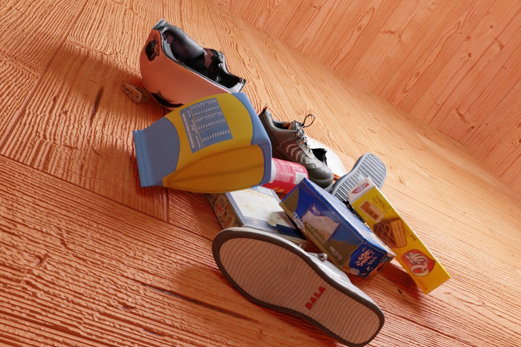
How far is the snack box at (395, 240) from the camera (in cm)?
104.0
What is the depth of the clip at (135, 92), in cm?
108.6
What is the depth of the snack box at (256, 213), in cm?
88.2
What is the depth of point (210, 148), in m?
0.797
